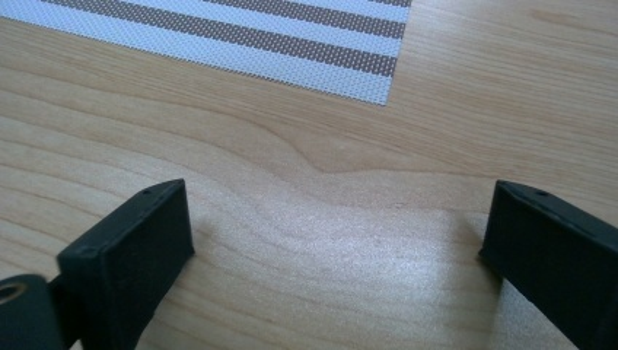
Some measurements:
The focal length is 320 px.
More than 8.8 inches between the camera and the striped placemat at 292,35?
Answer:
No.
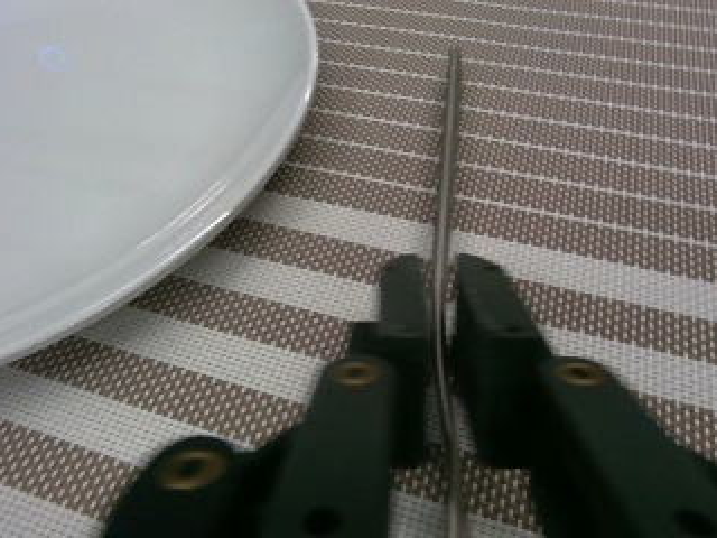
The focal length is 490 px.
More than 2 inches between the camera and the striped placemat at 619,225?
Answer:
Yes.
